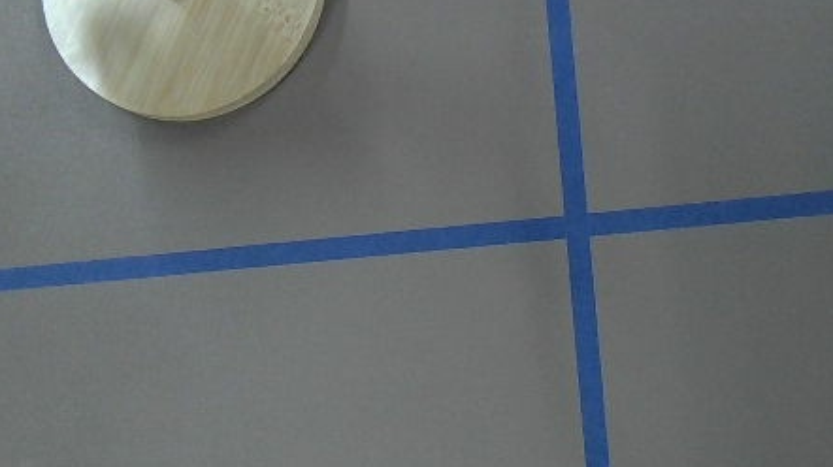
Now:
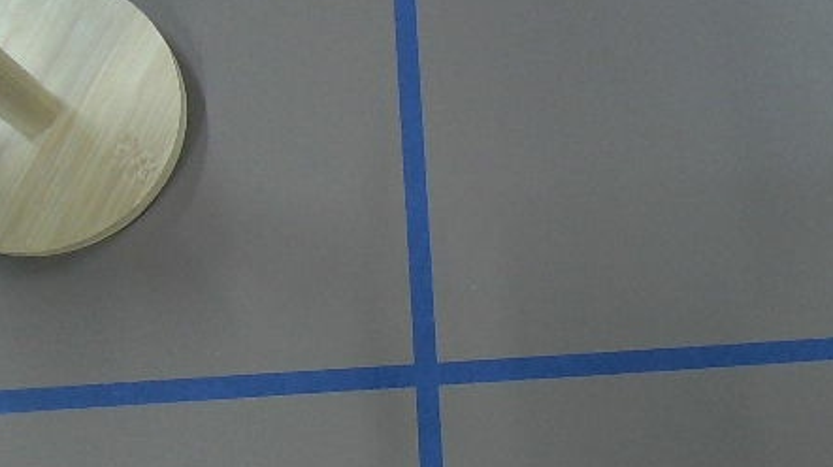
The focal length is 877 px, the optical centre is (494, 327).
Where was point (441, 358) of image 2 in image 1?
[592, 209]
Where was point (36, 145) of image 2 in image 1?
[184, 8]
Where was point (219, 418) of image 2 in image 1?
[373, 276]
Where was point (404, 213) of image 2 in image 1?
[549, 61]
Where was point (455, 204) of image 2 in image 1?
[602, 48]
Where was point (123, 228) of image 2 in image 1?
[270, 90]
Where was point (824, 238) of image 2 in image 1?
out of view
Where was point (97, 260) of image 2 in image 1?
[247, 123]
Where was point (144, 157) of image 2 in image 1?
[288, 14]
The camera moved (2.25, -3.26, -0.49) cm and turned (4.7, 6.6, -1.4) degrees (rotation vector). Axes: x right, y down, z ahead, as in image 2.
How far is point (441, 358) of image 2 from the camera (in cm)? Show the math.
Same point in image 1: (592, 209)
Lens distortion: small
Without the rotation = (592, 209) rotated by (-4.7, -6.6, 1.4) degrees = (492, 283)
Parallax in y = 283 - 358 = -75 px
Pixels from centre = 283 - 327 = -44 px
Depth = (focal length * move down - pixels from centre * move ahead) / parallax = (877 * (-3.26) - (-44) * (-0.49)) / (-75) = (-2859.02 - 21.56) / (-75) = -2880.58 / (-75) = 38.4 cm
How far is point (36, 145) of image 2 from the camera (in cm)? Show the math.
Same point in image 1: (184, 8)
Lens distortion: small
Without the rotation = (184, 8) rotated by (-4.7, -6.6, 1.4) degrees = (83, 65)
Parallax in y = 65 - 145 = -80 px
Pixels from centre = 65 - 327 = -262 px
Depth = (focal length * move down - pixels from centre * move ahead) / parallax = (877 * (-3.26) - (-262) * (-0.49)) / (-80) = (-2859.02 - 128.38) / (-80) = -2987.4 / (-80) = 37.3 cm
